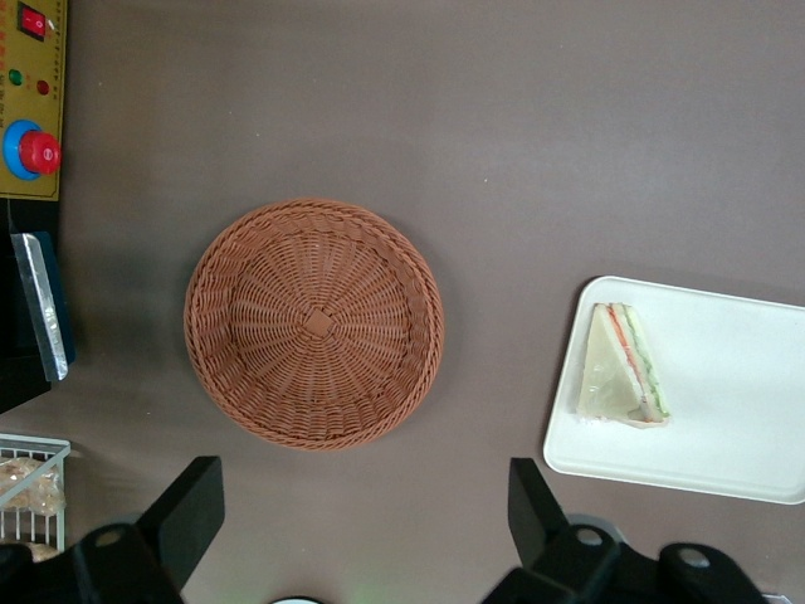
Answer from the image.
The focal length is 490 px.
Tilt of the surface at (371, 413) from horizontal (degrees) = 47
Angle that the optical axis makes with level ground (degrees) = 78
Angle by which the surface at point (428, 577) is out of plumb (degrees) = 90
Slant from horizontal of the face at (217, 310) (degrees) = 53
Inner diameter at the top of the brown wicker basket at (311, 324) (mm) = 275
